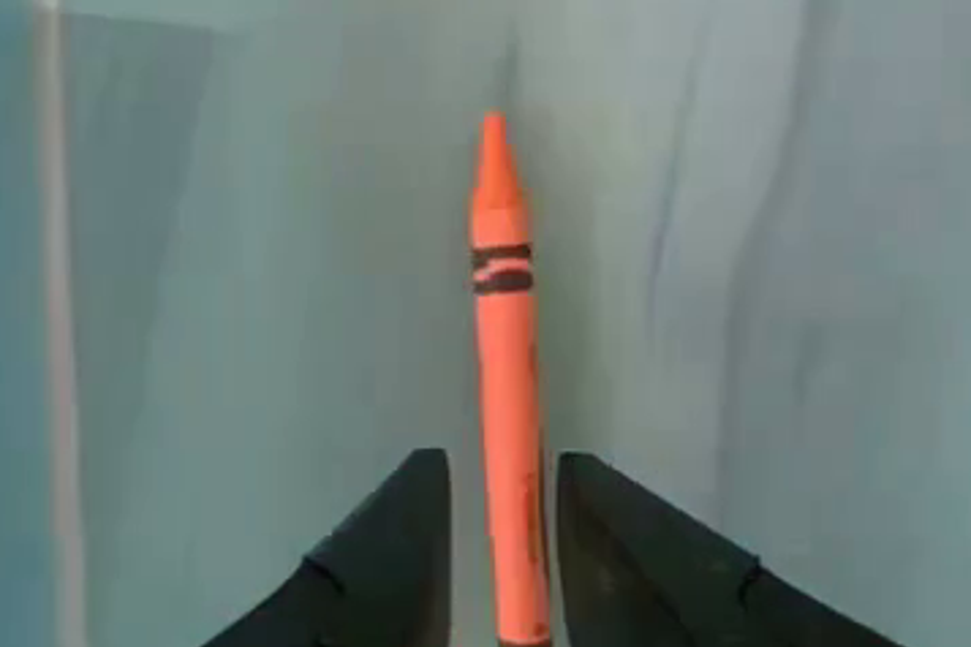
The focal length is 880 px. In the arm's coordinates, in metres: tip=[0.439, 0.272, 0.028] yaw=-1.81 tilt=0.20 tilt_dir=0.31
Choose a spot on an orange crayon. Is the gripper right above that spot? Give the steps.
Orange crayon: pixel (501, 395)
Going straight down, the gripper lands at: (510, 447)
Error right in the image ≈ -0.002 m
Error up in the image ≈ 0.008 m
Image right, in the arm's axes = (cos(yaw), sin(yaw)) = (cos(-1.81), sin(-1.81)) = (-0.237, -0.972)
Image up, in the arm's axes = (-sin(yaw), cos(yaw)) = (0.972, -0.237)
Move = error right × image right + error up × image up = -0.002 × (-0.237, -0.972) + 0.008 × (0.972, -0.237) = (0.008, 0.000) m
Target = tip + move = (0.439, 0.272) + (0.008, 0.000) = (0.447, 0.272) m
Length of the move = √(0.008² + 0.000²) = 0.008 m
Lined up (within 0.02 m)? 0.008 < 0.02, so yes
